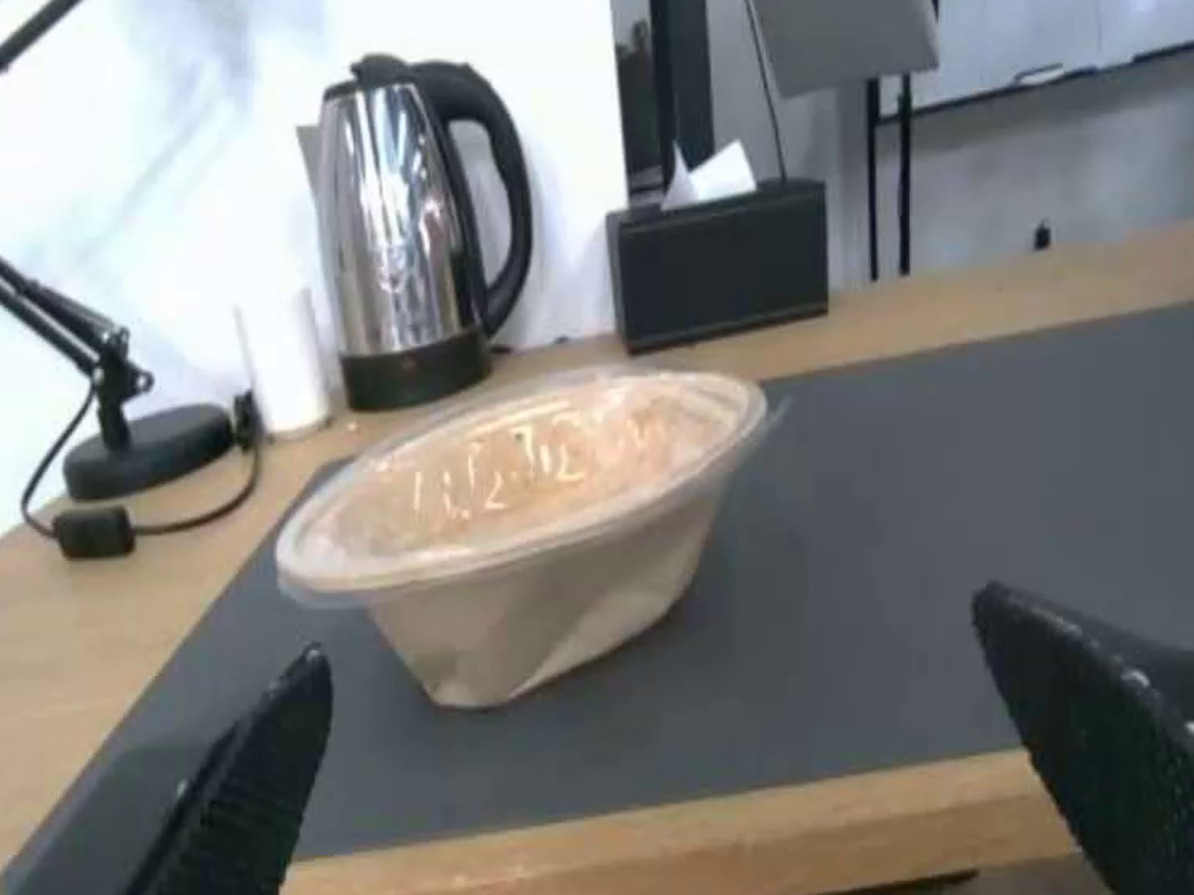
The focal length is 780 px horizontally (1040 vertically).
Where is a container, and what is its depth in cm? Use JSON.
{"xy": [528, 550], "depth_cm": 25.3}
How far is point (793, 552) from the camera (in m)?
0.377
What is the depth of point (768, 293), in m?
0.747
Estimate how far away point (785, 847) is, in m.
0.234
